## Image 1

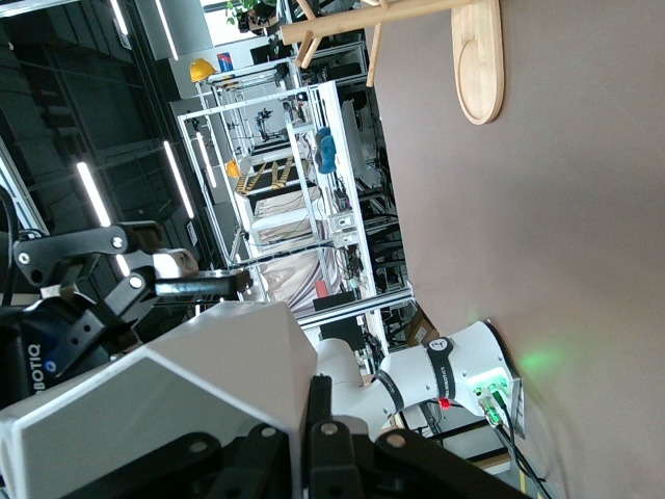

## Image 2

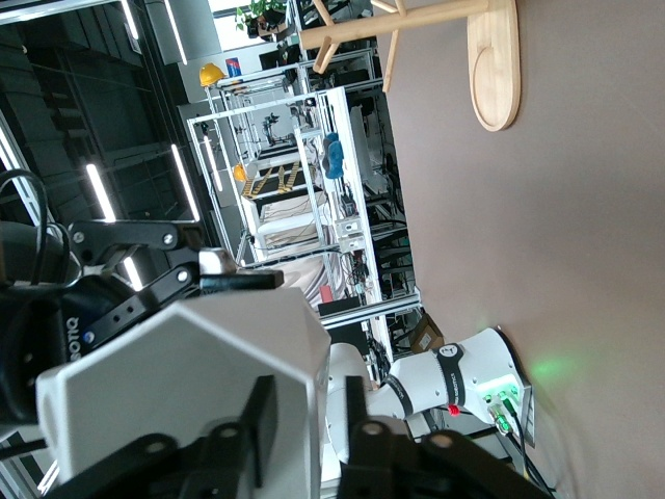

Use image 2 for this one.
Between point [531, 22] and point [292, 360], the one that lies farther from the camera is point [531, 22].
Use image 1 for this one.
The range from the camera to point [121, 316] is 25.7 centimetres.
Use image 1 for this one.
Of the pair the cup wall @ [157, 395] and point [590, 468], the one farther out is point [590, 468].
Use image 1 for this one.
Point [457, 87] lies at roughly 72.4 centimetres from the camera.
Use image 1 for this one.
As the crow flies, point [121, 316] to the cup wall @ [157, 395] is 12.4 centimetres.
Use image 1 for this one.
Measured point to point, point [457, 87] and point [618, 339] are 48.3 centimetres apart.
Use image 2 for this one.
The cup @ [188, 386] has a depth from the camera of 16.7 centimetres.
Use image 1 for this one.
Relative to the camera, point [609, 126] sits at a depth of 42.4 centimetres.
